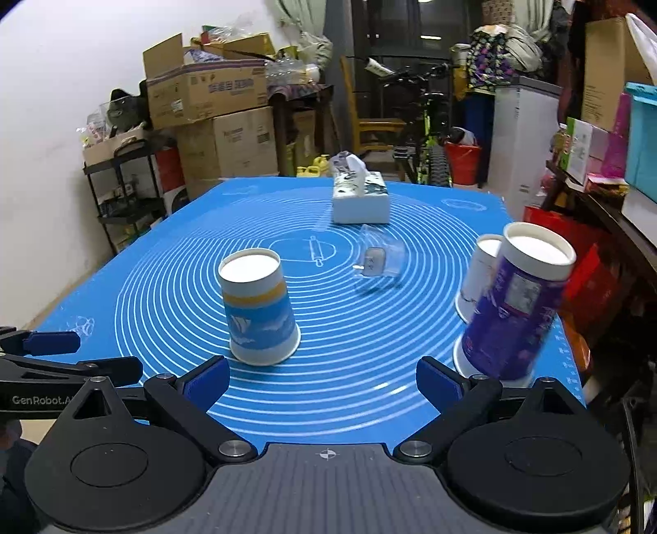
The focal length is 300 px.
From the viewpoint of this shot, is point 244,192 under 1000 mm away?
yep

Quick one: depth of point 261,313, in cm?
Looks like 23.1 cm.

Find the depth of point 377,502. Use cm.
Maybe 4.2 cm.

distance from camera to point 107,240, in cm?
Approximately 119.7 cm.

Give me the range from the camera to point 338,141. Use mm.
Depth: 2065 mm.

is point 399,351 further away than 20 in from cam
nope

